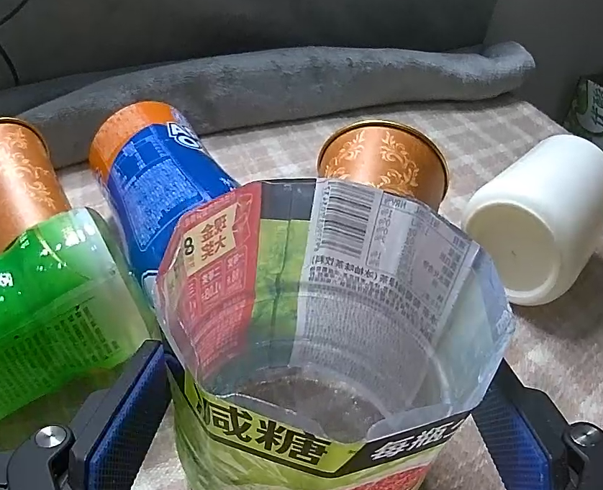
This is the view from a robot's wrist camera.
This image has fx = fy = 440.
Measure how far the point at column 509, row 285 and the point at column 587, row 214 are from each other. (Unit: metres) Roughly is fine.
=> About 0.06 metres.
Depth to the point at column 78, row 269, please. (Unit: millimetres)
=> About 142 millimetres.
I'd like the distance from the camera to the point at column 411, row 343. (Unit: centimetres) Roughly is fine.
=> About 13 centimetres.
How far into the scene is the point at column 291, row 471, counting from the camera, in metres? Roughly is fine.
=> About 0.08 metres.
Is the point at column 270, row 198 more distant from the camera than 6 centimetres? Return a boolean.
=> True
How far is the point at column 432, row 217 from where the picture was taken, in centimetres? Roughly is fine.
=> About 12 centimetres.
